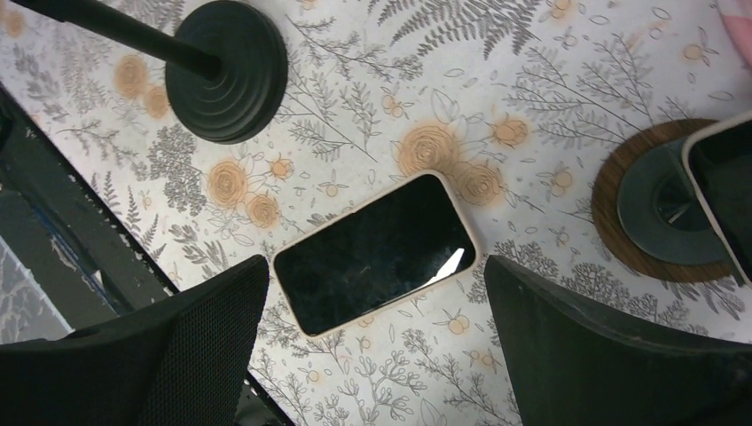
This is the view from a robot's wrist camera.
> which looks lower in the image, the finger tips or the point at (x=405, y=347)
The point at (x=405, y=347) is lower in the image.
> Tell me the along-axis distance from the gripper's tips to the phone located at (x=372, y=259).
Close to 7.0cm.
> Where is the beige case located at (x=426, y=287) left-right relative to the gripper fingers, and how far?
Roughly 3.3cm to the right.
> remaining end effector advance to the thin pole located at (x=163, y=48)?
Around 16.7cm forward.
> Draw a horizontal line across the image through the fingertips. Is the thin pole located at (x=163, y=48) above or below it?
The thin pole located at (x=163, y=48) appears above the fingertips in the image.
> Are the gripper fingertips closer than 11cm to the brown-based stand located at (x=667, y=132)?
no
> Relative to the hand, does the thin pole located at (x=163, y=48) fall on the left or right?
The thin pole located at (x=163, y=48)? left.
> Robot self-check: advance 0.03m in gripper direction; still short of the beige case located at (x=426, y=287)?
yes
